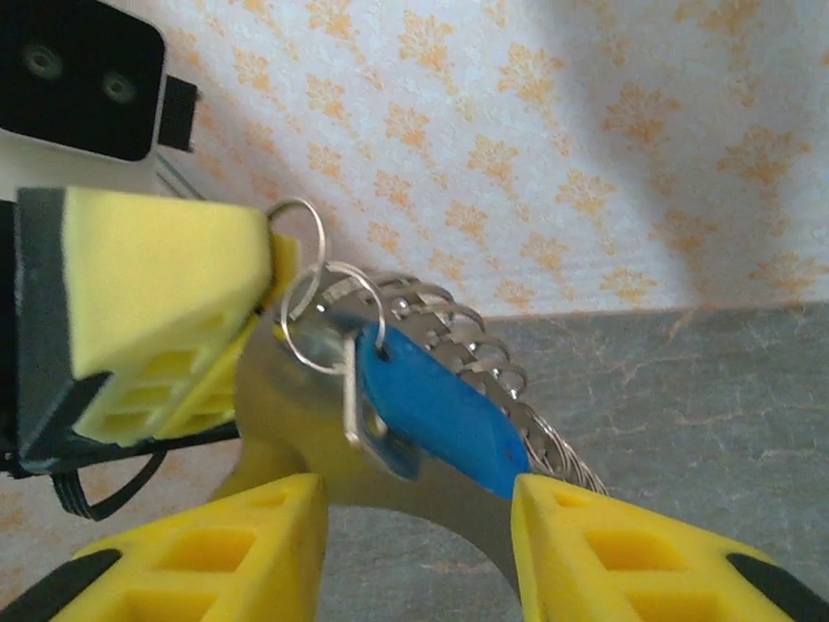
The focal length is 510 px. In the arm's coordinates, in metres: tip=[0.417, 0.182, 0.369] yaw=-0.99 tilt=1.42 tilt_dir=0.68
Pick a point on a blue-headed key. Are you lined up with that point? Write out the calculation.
Blue-headed key: at (419, 398)
Spot straight below the gripper: (421, 497)
Offset right in the image ≈ 0.011 m
Offset up in the image ≈ 0.006 m
Image right, in the arm's axes = (cos(yaw), sin(yaw)) = (cos(-0.99), sin(-0.99)) = (0.549, -0.836)
Image up, in the arm's axes = (-sin(yaw), cos(yaw)) = (0.836, 0.549)
Move = offset right · image right + offset up · image up = 0.011 · (0.549, -0.836) + 0.006 · (0.836, 0.549) = (0.011, -0.006) m
Target = tip + move = (0.417, 0.182) + (0.011, -0.006) = (0.428, 0.176) m
Distance to move = √(0.011² + (-0.006)²) = 0.013 m
Lined up (within 0.02 m)? 0.013 < 0.02, so yes
